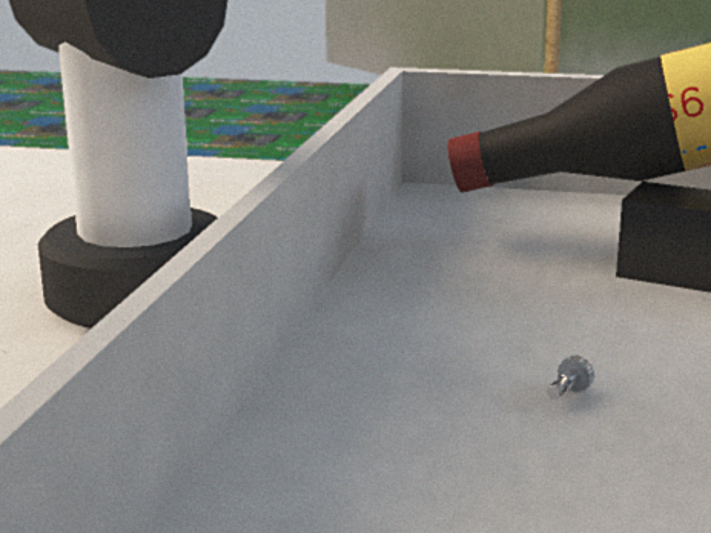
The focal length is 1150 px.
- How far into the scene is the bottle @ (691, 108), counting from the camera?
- 55.1 cm
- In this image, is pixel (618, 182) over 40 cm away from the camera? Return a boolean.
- true
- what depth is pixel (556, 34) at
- 222.5 cm
